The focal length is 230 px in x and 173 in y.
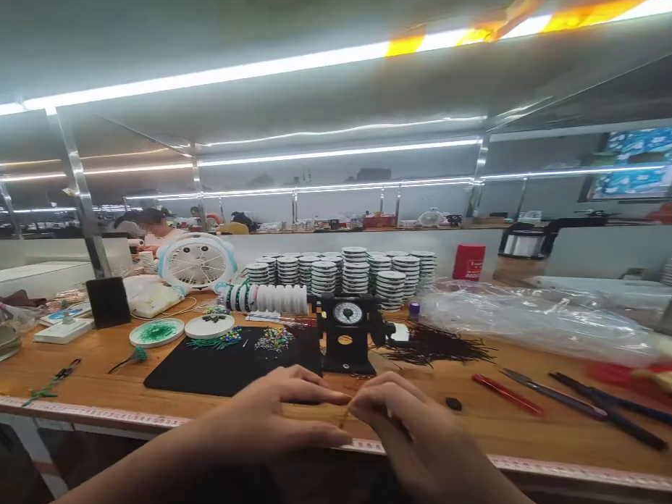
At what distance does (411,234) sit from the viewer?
997 millimetres

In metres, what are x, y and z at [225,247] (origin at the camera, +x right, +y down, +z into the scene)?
(-0.386, -0.023, 0.729)

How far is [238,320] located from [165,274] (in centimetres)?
35.9

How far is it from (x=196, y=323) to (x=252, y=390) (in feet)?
1.398

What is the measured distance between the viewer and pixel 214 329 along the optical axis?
0.498 metres

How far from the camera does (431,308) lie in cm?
63.7

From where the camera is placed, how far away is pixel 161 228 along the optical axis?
1.385m

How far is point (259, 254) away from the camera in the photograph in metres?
0.795

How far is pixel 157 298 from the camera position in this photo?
0.554 meters

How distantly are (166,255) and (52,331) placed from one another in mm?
373

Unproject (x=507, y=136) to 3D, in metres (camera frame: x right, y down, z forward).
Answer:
(0.665, -0.633, 1.169)

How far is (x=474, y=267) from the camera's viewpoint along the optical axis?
89.7 cm

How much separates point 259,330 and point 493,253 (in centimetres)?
84.0

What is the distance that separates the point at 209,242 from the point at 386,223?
114.52 inches

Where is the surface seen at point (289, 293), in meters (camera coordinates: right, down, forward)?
(-0.116, 0.134, 0.549)

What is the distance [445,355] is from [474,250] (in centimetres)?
48.7

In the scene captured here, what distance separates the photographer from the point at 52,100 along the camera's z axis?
28.4cm

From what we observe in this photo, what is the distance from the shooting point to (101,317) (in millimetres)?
447
